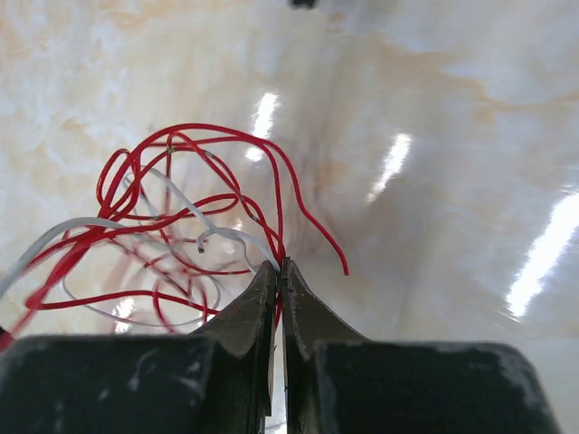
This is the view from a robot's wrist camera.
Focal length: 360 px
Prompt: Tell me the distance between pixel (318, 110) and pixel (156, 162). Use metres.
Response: About 0.091 m, straight-line.

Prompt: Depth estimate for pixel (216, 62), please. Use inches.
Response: I'd say 6.2 in.

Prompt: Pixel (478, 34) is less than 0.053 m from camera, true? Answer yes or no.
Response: no

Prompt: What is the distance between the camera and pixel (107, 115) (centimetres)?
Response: It's 18.9 cm away.

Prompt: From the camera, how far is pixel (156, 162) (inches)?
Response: It's roughly 7.1 in from the lens.

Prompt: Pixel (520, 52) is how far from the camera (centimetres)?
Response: 11.2 cm or so.

